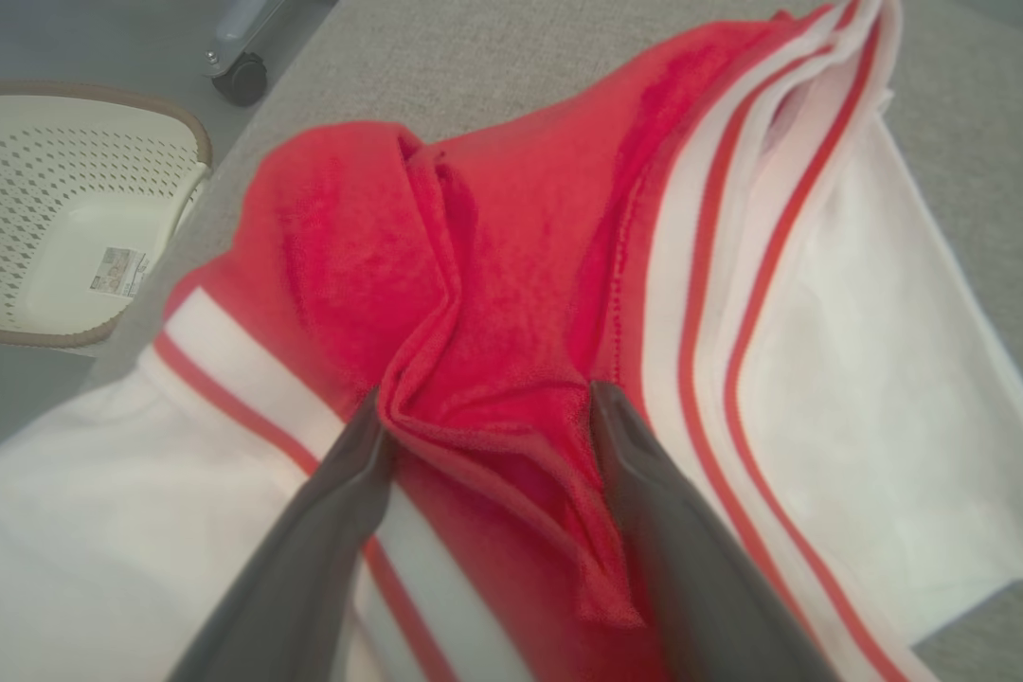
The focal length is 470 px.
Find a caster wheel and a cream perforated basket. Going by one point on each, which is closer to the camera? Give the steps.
Caster wheel: at (242, 79), depth ≈ 56.9 cm
Cream perforated basket: at (40, 246), depth ≈ 50.8 cm
Comparison: 50.8 < 56.9
Answer: cream perforated basket
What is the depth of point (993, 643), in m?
0.104
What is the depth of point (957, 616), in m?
0.107
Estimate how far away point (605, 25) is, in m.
0.177
